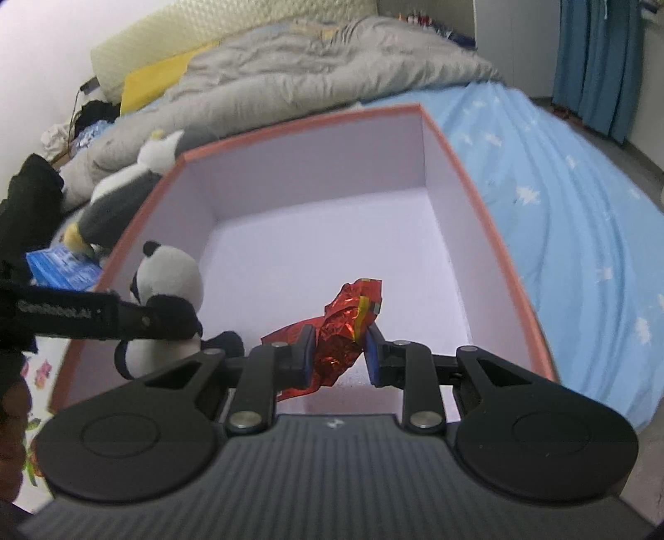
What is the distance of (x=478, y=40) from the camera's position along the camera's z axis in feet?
4.18

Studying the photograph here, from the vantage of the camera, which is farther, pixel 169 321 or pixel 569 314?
pixel 569 314

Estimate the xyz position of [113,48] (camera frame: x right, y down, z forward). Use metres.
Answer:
(-1.429, -1.355, 1.222)

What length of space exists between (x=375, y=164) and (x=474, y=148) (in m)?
0.19

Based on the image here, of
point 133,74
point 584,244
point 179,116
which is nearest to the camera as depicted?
point 584,244

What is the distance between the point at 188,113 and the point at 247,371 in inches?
27.07

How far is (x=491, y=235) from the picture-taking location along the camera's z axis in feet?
0.54

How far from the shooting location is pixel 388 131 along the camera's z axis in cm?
33.4

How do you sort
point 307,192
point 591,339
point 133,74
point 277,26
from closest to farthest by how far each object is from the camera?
point 591,339, point 307,192, point 277,26, point 133,74

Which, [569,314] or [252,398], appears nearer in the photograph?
[252,398]

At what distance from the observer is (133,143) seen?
0.58 metres

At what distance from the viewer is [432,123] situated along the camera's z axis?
0.27 metres

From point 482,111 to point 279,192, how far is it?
43.9 centimetres

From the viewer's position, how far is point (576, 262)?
0.25 m

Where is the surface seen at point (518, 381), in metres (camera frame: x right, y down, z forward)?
(0.053, 0.035, 0.073)

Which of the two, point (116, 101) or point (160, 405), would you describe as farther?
point (116, 101)

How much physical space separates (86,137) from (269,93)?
60.19 inches

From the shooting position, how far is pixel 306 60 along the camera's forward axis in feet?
2.35

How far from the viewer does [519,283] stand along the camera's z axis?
136 mm

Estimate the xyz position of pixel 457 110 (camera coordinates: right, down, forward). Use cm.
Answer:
(24.1, -29.8, 53.1)

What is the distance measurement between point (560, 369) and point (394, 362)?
0.20 meters

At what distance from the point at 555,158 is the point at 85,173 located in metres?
1.08

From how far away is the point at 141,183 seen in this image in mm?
400
